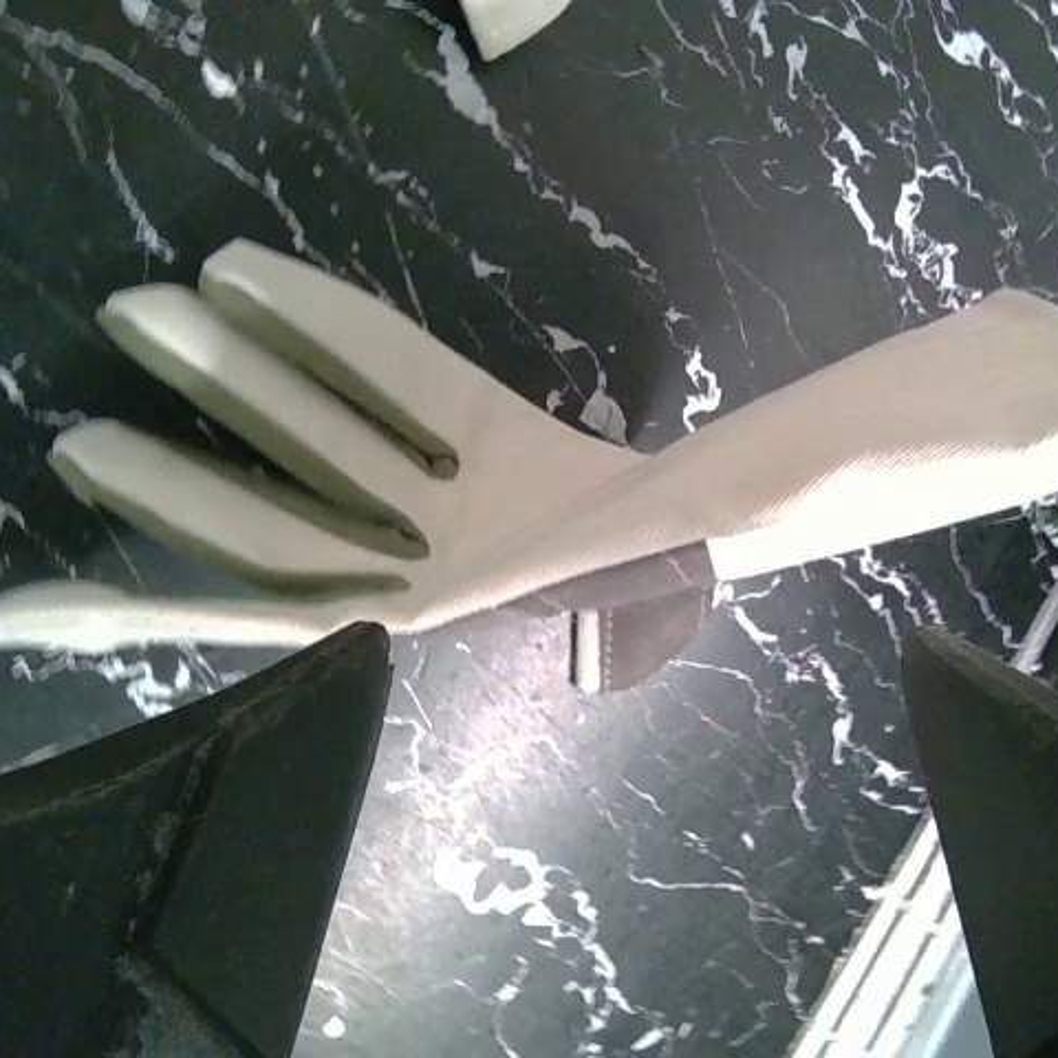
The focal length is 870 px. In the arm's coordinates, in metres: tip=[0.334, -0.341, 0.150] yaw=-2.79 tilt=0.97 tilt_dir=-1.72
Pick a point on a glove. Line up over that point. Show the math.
Glove: at (448, 505)
Going straight down, the gripper lands at: (432, 585)
Gap right in the image ≈ 0.009 m
Gap up in the image ≈ 0.021 m
Image right, in the arm's axes = (cos(yaw), sin(yaw)) = (cos(-2.79), sin(-2.79)) = (-0.939, -0.344)
Image up, in the arm's axes = (-sin(yaw), cos(yaw)) = (0.344, -0.939)
Move = gap right × image right + gap up × image up = 0.009 × (-0.939, -0.344) + 0.021 × (0.344, -0.939) = (-0.001, -0.023) m
Goal = tip + move = (0.334, -0.341) + (-0.001, -0.023) = (0.333, -0.364) m
Length of the move = √((-0.001)² + (-0.023)²) = 0.023 m
Already lined up (within 0.02 m)? 0.023 ≥ 0.02, so no
